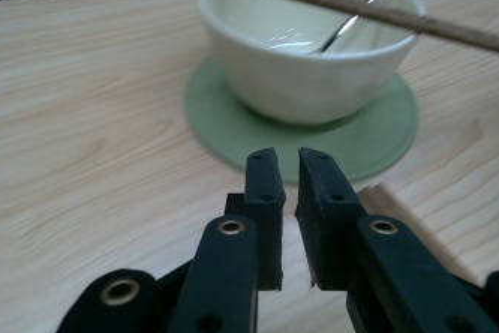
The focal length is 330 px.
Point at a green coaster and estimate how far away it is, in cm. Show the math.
Location: (366, 140)
Edge pixels: (187, 115), (414, 135)
Apparent size = √((414 − 187)² + (135 − 115)²) = 228 px
True size ≈ 14.9 cm
Depth = focal length × true size ÷ apparent size = 330 × 14.9 ÷ 228 = 21.6 cm
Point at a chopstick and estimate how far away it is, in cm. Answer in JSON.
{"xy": [430, 26], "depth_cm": 16.4}
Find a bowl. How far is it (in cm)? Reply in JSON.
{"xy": [301, 87], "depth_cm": 15.1}
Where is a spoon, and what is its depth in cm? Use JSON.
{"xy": [328, 42], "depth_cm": 23.2}
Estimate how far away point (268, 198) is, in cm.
6.8
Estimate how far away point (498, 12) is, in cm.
36.3
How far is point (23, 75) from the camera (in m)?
0.238
